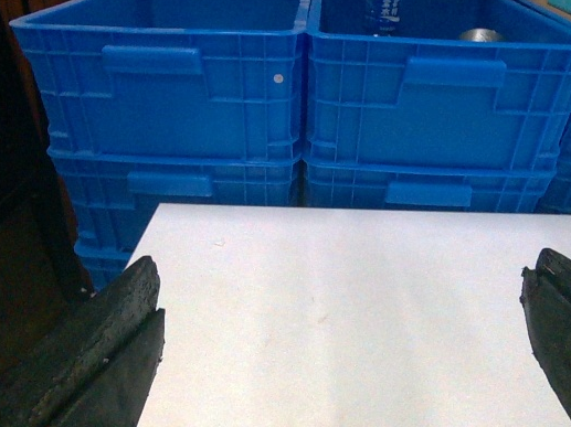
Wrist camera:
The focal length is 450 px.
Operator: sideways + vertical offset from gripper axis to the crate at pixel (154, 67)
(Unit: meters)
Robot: 0.167 to the left; 0.075 down
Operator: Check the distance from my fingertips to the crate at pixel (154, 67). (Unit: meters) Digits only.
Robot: 0.429
